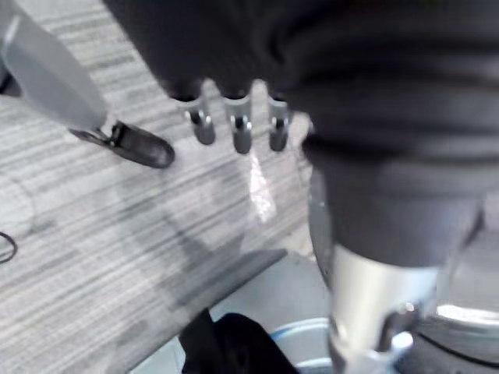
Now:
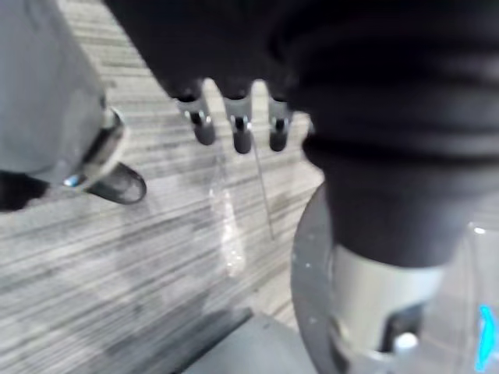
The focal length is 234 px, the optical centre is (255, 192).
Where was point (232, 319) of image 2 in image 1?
[268, 257]
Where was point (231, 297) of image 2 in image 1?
[266, 239]
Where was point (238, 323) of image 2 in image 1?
[273, 260]
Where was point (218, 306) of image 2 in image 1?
[255, 247]
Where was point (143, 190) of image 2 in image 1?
[173, 154]
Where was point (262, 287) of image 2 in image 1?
[295, 231]
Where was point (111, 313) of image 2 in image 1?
[165, 252]
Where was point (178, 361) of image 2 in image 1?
[225, 289]
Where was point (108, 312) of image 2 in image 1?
[163, 250]
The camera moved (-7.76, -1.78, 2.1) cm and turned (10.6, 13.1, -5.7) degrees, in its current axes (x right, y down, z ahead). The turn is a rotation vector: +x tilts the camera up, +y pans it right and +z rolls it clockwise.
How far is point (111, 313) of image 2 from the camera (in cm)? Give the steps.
Match in image 1: (165, 252)
Lens distortion: small
Corrected for the turn = (165, 252) rotated by (-10.6, -13.1, 5.7) degrees = (77, 299)
Shift in x = 77 - 111 = -34 px
Pixels from centre = 77 - 255 = -178 px
Depth = (focal length * move right - pixels from centre * move ahead) / shift = (234 * (-7.76) - (-178) * 2.1) / (-34) = (-1815.84 - (-373.8)) / (-34) = -1442.04 / (-34) = 42.4 cm
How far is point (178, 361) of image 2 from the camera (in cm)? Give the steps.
Match in image 1: (225, 289)
Lens distortion: small
Corrected for the turn = (225, 289) rotated by (-10.6, -13.1, 5.7) degrees = (147, 347)
Shift in x = 147 - 178 = -31 px
Pixels from centre = 147 - 255 = -108 px
Depth = (focal length * move right - pixels from centre * move ahead) / shift = (234 * (-7.76) - (-108) * 2.1) / (-31) = (-1815.84 - (-226.8)) / (-31) = -1589.04 / (-31) = 51.3 cm
